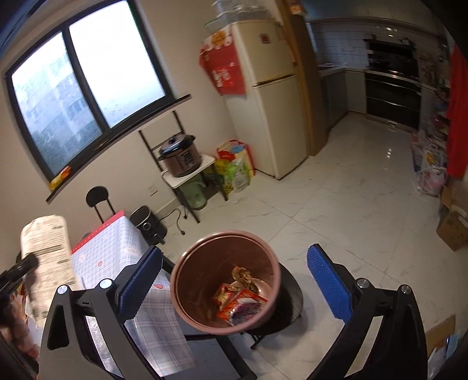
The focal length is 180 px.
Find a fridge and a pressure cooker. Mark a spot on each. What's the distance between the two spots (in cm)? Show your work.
Fridge: at (267, 116), depth ≈ 122.7 cm
Pressure cooker: at (179, 153), depth ≈ 118.1 cm
Offset across the image ≈ 68.6 cm
Depth offset = 122.7 − 118.1 = 4.6 cm
Total distance = √(offset across the image² + depth offset²) = √(68.6² + 4.6²) = 68.8 cm
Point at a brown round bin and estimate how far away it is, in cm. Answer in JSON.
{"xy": [207, 264], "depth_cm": 48.4}
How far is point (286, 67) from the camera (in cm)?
112.2
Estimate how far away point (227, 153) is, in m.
1.673
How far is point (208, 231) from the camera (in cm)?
142.9
